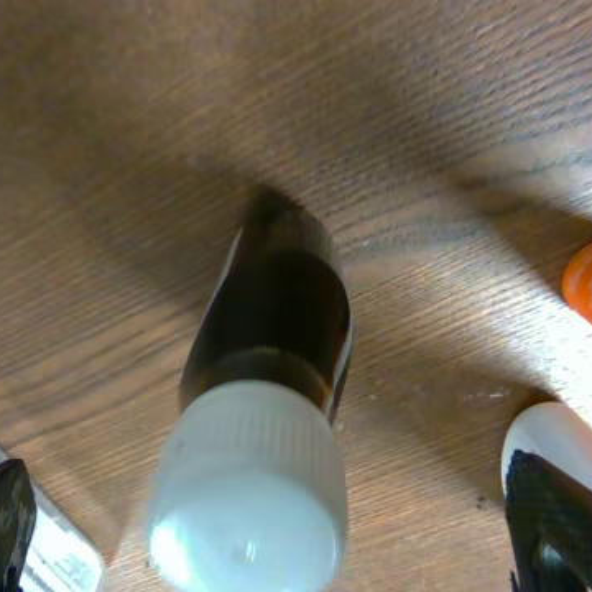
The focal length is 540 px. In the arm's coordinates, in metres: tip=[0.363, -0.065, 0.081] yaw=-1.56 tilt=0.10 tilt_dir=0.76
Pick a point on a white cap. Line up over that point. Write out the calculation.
White cap: at (247, 533)
Going straight down, the gripper lands at: (247, 490)
Gap right in the picture ≈ 0.002 m
Gap up in the picture ≈ 0.010 m (measured parallel to the ground, though from here the point appears below the landing spot)
Picture right, in the arm's axes = (cos(yaw), sin(yaw)) = (cos(-1.56), sin(-1.56)) = (0.011, -1.000)
Picture up, in the arm's axes = (-sin(yaw), cos(yaw)) = (1.000, 0.011)
Move = gap right * picture right + gap up * picture up = 0.002 * (0.011, -1.000) + 0.010 * (1.000, 0.011) = (0.010, -0.002) m
New position = tip + move = (0.363, -0.065) + (0.010, -0.002) = (0.373, -0.067) m
Distance to move = sqrt(0.010^2 + (-0.002)^2) = 0.010 m
Lined up before moving (within 0.02 m)? 0.010 < 0.02, so yes
